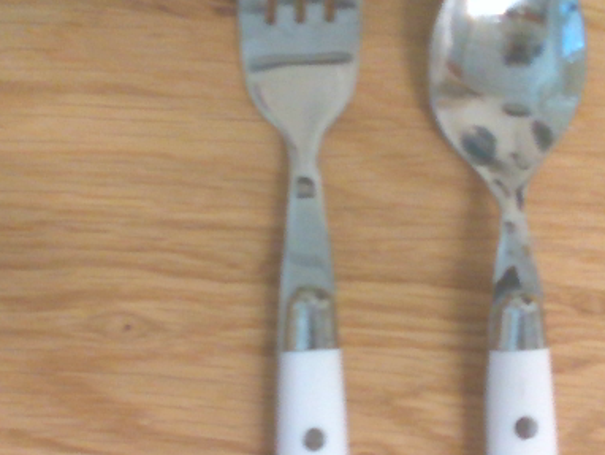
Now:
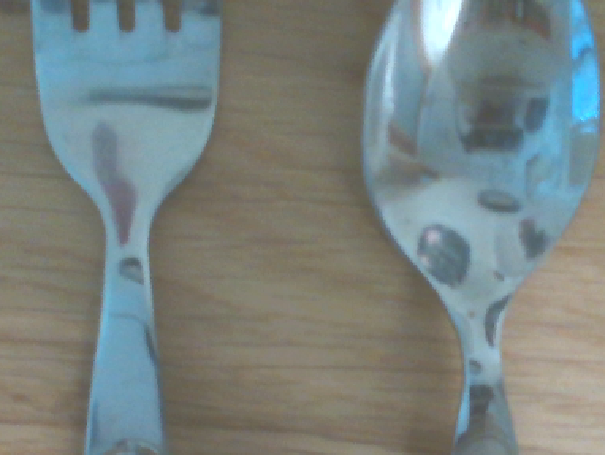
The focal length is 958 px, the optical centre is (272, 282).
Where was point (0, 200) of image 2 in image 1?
[216, 136]
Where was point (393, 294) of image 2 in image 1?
[475, 189]
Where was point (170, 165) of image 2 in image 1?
[327, 108]
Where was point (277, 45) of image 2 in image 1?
[393, 27]
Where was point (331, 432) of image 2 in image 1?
[437, 281]
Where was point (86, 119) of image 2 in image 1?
[272, 81]
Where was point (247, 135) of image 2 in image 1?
[375, 87]
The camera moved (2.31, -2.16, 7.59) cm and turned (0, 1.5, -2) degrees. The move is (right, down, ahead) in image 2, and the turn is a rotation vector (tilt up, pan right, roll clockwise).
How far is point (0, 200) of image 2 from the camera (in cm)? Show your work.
In image 1: (216, 136)
Lens distortion: small
Corrected for the turn = (216, 136) rotated by (0, -1.5, 2) degrees = (196, 133)
Shift in x = 196 - 0 = 196 px
Pixels from centre = 196 - 272 = -76 px
Depth = (focal length * move right - pixels from centre * move ahead) / shift = (958 * 2.31 - (-76) * 7.59) / 196 = (2212.98 - (-576.84)) / 196 = 2789.82 / 196 = 14.2 cm
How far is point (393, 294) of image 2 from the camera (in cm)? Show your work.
In image 1: (475, 189)
Lens distortion: small
Corrected for the turn = (475, 189) rotated by (0, -1.5, 2) degrees = (452, 196)
Shift in y = 196 - 294 = -98 px
Pixels from centre = 196 - 282 = -86 px
Depth = (focal length * move down - pixels from centre * move ahead) / shift = (958 * (-2.16) - (-86) * 7.59) / (-98) = (-2069.28 - (-652.74)) / (-98) = -1416.54 / (-98) = 14.5 cm
